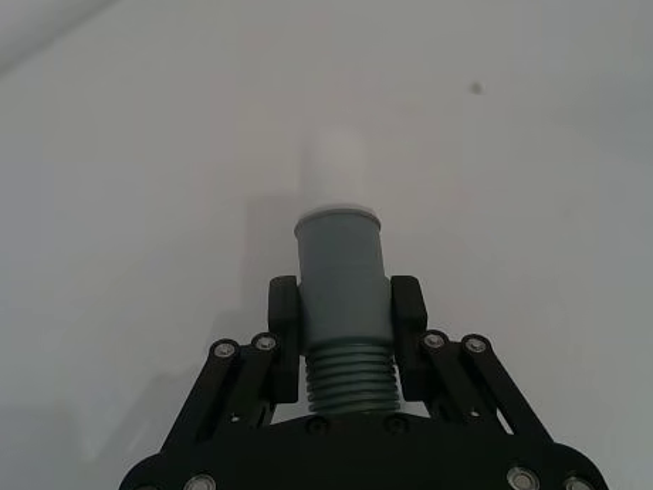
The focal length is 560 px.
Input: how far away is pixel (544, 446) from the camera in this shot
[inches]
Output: 4.2 inches
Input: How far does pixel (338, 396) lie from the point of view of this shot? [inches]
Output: 5.7 inches
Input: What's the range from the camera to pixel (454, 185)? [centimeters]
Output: 19.4 centimeters
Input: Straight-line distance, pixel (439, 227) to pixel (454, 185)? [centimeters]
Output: 1.8 centimeters
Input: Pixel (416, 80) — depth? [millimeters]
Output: 212 millimeters
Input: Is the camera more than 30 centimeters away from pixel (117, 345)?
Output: no
